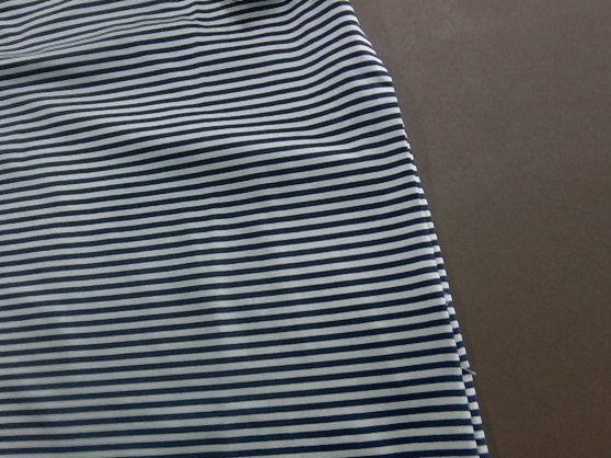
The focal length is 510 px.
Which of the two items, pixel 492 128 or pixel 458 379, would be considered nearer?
pixel 458 379

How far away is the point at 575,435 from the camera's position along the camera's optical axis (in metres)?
0.227

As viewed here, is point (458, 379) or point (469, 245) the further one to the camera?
point (469, 245)

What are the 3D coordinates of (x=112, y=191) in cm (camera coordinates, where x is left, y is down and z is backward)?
(11.0, -2.2, -29.0)

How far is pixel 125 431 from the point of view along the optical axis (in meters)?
0.252

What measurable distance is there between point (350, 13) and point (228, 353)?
0.632 ft

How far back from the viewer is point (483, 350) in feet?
0.795

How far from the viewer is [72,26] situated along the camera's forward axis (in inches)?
12.77

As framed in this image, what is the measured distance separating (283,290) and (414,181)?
0.087 meters

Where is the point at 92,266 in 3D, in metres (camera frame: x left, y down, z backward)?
(0.116, 0.021, -0.277)

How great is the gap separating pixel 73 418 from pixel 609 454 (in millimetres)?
257

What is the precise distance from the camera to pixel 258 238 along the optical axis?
0.267 metres

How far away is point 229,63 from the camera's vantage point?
0.303 meters

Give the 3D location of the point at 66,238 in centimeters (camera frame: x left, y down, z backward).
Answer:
(13.4, 0.5, -28.4)

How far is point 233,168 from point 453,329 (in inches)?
5.56

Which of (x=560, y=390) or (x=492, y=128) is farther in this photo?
(x=492, y=128)

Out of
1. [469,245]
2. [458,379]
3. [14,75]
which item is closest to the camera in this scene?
[458,379]

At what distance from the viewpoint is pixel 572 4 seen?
0.911 ft

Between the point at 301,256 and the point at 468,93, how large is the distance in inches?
4.96

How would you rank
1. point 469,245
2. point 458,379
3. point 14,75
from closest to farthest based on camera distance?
point 458,379, point 469,245, point 14,75

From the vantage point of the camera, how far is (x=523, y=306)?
0.244m

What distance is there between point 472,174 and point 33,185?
0.248m

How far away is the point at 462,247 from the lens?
25.5 centimetres
